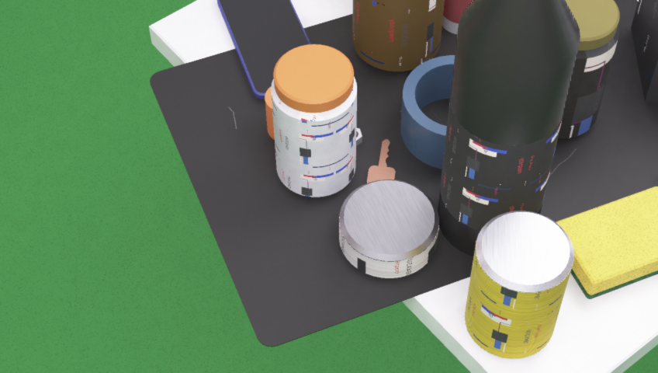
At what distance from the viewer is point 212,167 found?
3.540ft

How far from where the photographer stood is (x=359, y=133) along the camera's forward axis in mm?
1091

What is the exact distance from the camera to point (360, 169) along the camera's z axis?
3.532ft

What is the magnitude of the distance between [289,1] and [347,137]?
0.245 metres

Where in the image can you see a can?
(517, 284)

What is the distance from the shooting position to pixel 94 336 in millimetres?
1700

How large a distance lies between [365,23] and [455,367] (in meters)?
0.704

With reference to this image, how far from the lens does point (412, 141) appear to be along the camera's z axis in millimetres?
1074

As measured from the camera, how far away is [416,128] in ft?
3.459

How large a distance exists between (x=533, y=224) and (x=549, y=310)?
67 millimetres

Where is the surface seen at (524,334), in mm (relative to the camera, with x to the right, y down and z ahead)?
(153, 115, 923)

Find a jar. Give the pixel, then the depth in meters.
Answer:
(314,120), 0.967 meters

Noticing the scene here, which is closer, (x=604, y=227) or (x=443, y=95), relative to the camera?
(x=604, y=227)

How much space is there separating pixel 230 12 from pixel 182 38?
55 millimetres

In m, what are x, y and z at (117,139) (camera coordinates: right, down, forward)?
(-0.343, -0.076, 1.918)

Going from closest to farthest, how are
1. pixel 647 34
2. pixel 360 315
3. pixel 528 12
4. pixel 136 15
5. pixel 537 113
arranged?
pixel 528 12
pixel 537 113
pixel 360 315
pixel 647 34
pixel 136 15

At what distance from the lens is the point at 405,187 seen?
102.0cm

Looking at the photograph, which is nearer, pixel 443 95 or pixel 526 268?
pixel 526 268

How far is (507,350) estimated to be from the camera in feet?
3.101
